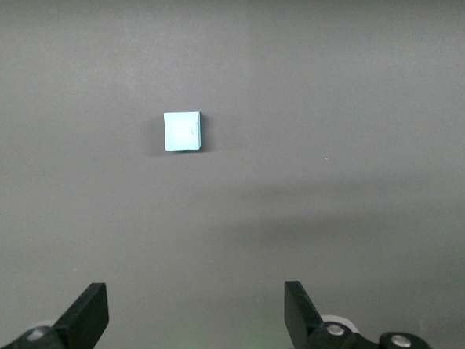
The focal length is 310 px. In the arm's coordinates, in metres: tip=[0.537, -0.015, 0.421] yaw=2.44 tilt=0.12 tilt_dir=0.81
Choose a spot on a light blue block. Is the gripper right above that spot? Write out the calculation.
Light blue block: pixel (181, 124)
Going straight down, the gripper lands at: (212, 172)
Error right in the picture ≈ -0.050 m
Error up in the picture ≈ 0.092 m
Picture right, in the arm's axes = (cos(yaw), sin(yaw)) = (cos(2.44), sin(2.44)) = (-0.764, 0.645)
Picture up, in the arm's axes = (-sin(yaw), cos(yaw)) = (-0.645, -0.764)
Move = error right × picture right + error up × picture up = -0.050 × (-0.764, 0.645) + 0.092 × (-0.645, -0.764) = (-0.021, -0.103) m
Goal = tip + move = (0.537, -0.015) + (-0.021, -0.103) = (0.516, -0.118) m
Distance to move = √((-0.021)² + (-0.103)²) = 0.105 m
Lined up (within 0.02 m)? 0.105 ≥ 0.02, so no
